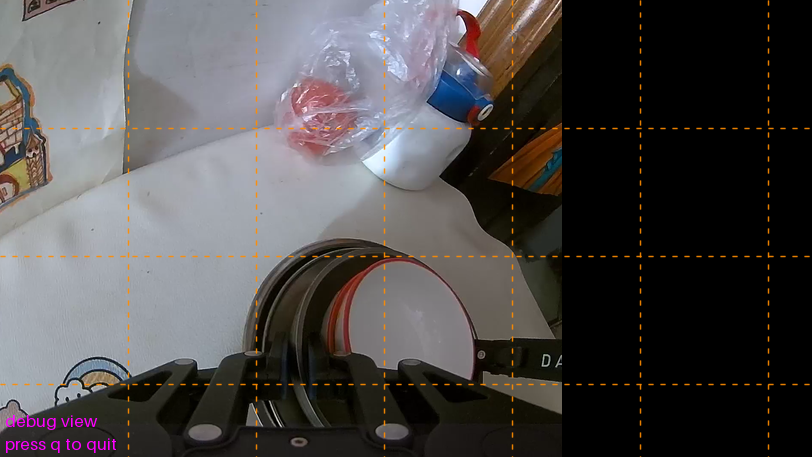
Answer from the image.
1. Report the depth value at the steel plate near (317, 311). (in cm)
Approximately 13.9 centimetres.
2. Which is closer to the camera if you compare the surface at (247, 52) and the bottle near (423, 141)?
The surface at (247, 52) is closer to the camera.
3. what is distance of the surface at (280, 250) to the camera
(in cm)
The surface at (280, 250) sits about 23.5 centimetres away.
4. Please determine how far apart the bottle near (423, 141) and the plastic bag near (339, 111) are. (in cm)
That's roughly 8.7 centimetres.
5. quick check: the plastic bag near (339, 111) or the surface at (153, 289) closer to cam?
It's the surface at (153, 289).
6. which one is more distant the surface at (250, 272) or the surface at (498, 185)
That's the surface at (498, 185).
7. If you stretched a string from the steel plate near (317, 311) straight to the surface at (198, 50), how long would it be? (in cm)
Looks like 19.3 centimetres.
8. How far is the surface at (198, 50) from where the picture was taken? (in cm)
20.0 centimetres from the camera.
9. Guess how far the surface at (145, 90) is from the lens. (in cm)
Looks like 19.8 centimetres.
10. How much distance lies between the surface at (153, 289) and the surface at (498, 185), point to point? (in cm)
About 80.1 centimetres, straight-line.
